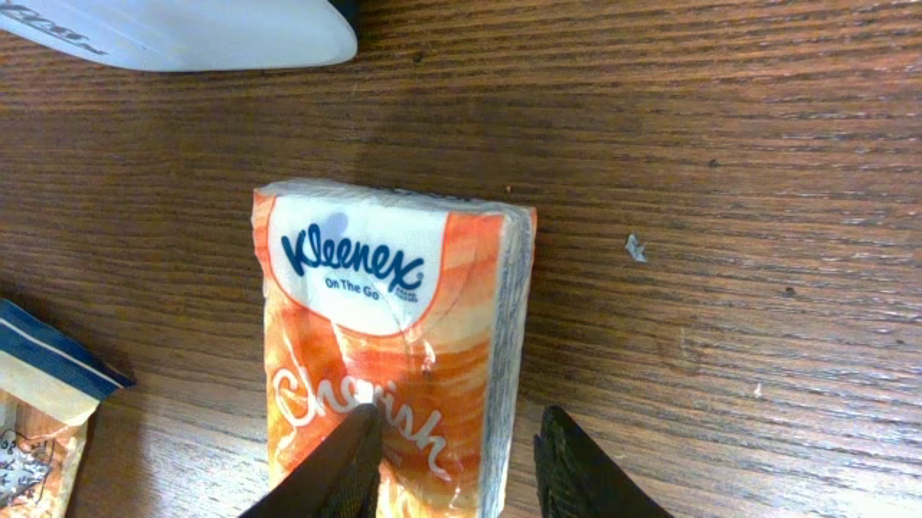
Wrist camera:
| wrist image vertical delta from the gripper axis to the orange Kleenex tissue pack seen at column 398, row 265 (cm; use signs: + is down) | -3.7 |
| lateral move to align with the orange Kleenex tissue pack seen at column 398, row 265 (cm; positive means right) | -1.0 |
